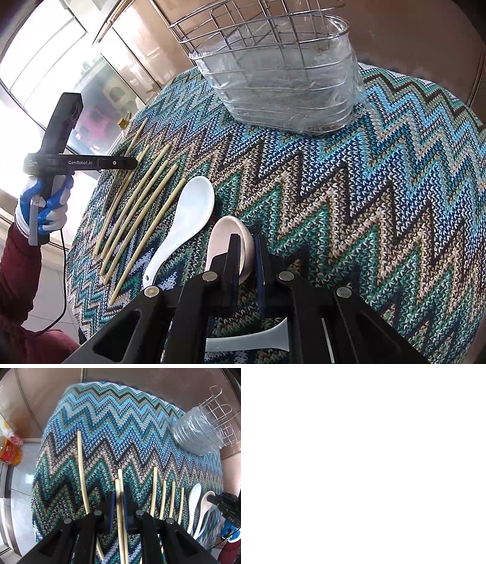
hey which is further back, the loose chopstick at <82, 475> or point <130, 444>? point <130, 444>
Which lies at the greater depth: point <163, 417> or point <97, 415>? point <163, 417>
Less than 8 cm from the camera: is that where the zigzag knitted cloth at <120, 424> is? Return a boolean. False
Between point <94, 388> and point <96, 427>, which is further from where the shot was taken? point <94, 388>
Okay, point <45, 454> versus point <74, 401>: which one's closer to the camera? point <45, 454>
